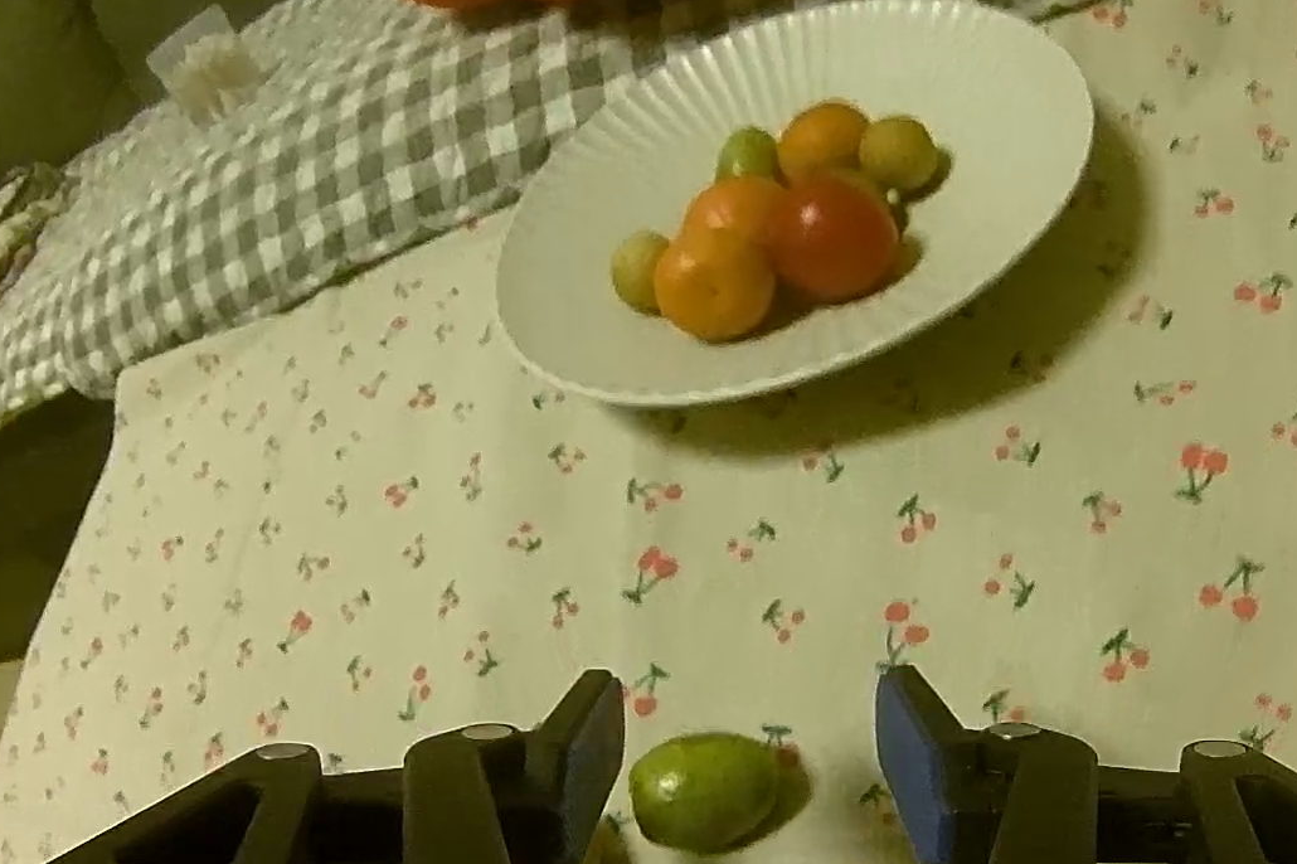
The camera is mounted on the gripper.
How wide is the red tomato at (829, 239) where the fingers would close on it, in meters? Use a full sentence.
The width across the red tomato at (829, 239) works out to 0.040 meters.
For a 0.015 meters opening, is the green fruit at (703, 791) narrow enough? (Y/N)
N
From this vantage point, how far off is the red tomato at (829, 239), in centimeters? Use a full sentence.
In camera coordinates, the red tomato at (829, 239) has a depth of 26.9 centimeters.
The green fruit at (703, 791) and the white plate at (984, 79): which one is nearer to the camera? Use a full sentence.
Of the two, the green fruit at (703, 791) and the white plate at (984, 79), the one nearest the camera is the green fruit.
